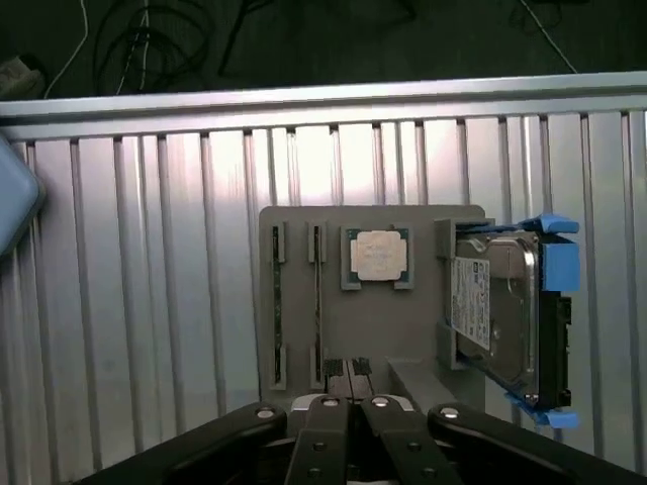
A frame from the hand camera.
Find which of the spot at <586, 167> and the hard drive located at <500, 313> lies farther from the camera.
The spot at <586, 167>.
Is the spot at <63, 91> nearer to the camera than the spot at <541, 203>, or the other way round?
The spot at <541, 203>.
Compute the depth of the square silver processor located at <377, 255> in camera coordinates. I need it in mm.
Roughly 347 millimetres.
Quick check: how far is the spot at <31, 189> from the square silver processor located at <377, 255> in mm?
Roughly 298 millimetres.
